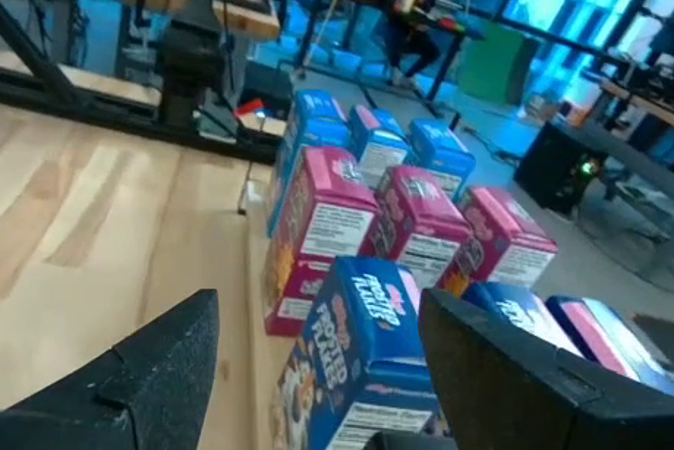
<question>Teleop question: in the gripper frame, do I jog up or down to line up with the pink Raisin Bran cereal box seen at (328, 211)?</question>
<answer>Shift down.</answer>
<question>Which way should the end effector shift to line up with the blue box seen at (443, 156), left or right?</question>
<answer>My answer: right.</answer>
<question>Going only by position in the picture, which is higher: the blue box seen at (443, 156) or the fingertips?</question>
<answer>In the picture, the blue box seen at (443, 156) appears higher than the fingertips.</answer>
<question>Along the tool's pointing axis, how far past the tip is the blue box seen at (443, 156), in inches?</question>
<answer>It's 12.9 inches.</answer>
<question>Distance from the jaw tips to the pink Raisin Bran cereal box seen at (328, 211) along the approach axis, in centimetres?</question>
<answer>Still 18.2 centimetres.</answer>
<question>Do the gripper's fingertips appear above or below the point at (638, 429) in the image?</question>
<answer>In the image, the gripper's fingertips are above the point at (638, 429).</answer>
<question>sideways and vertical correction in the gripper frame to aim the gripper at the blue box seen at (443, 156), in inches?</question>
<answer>It's 5.1 inches right and 1.2 inches down in the gripper's frame.</answer>
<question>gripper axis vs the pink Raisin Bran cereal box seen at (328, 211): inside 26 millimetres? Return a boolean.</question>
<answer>False</answer>
